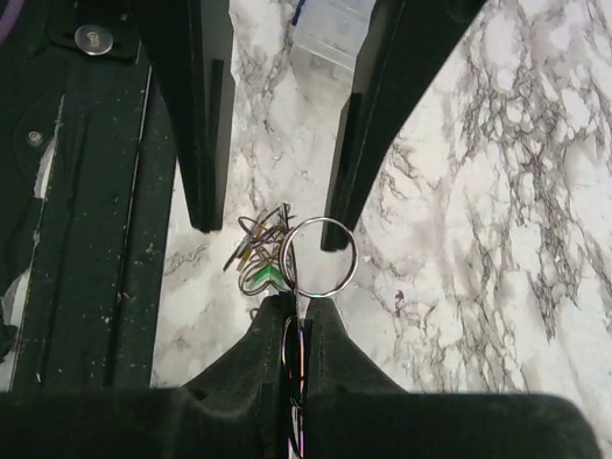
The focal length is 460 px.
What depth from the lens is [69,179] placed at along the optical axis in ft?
1.22

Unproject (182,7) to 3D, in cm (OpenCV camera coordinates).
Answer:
(-2.5, -4.5, 9.5)

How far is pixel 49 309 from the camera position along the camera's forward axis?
13.47 inches

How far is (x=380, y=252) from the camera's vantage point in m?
0.43

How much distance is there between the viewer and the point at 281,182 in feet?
1.38

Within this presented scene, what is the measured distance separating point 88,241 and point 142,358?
0.331 feet

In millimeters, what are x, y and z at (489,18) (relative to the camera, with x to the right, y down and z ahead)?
(223, -257, 553)

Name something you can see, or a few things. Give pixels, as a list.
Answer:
- clear bag [330,41]
- keyring [353,259]

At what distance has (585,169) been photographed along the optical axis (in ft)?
1.73

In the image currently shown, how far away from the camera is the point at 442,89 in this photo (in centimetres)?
50.1

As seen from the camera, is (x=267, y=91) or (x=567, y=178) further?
(x=567, y=178)

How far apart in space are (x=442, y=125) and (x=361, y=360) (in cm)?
44.2

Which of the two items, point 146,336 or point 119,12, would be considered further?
point 119,12

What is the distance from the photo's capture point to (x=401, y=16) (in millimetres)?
92

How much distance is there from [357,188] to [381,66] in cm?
3.3

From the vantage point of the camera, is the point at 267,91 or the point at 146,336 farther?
the point at 267,91

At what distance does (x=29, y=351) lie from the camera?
33.1 centimetres

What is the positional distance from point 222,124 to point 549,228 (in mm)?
461
